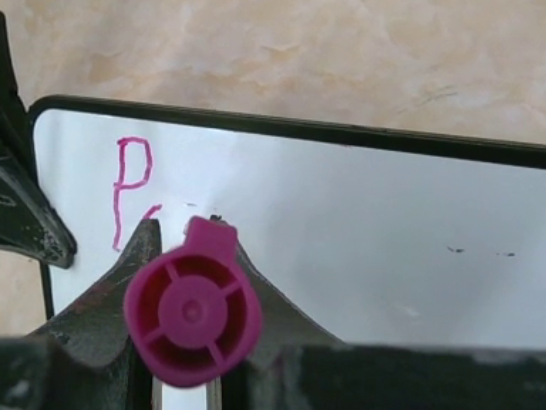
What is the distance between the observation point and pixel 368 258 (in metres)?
0.180

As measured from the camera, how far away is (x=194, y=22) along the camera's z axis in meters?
0.406

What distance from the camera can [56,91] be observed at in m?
0.434

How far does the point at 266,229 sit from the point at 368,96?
0.566 feet

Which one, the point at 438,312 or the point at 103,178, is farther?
the point at 103,178

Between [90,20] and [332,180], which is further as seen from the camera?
[90,20]

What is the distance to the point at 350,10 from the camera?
362 mm

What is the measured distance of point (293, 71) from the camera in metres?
0.361

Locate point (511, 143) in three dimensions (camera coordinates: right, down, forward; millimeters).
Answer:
(62, -17, 153)

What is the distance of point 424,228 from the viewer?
0.169 m

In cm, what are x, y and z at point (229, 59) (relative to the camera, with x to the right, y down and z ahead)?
(-3.0, -10.2, 38.3)

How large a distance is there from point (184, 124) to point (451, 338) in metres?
0.109

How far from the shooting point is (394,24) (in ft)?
1.139

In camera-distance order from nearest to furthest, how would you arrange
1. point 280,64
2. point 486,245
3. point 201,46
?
point 486,245 → point 280,64 → point 201,46

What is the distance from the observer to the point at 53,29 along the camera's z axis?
0.461m

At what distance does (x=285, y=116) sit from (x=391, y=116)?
0.066m

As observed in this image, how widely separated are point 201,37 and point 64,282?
0.722ft
